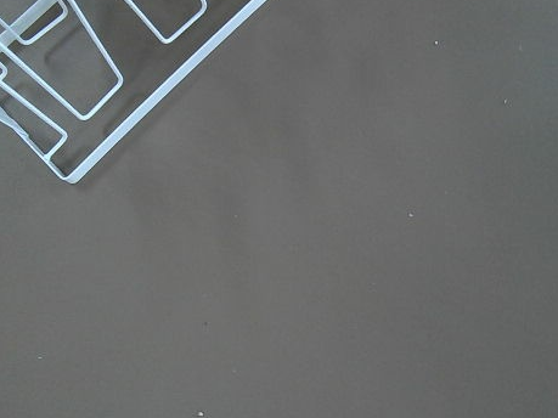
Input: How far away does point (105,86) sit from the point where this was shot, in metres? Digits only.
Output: 0.441
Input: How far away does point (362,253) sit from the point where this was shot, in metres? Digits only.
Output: 0.401
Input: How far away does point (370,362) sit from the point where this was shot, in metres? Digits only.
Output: 0.387
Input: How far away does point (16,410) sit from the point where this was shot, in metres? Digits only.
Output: 0.403
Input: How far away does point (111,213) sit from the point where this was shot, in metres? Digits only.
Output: 0.423
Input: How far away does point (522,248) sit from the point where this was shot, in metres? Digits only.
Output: 0.392
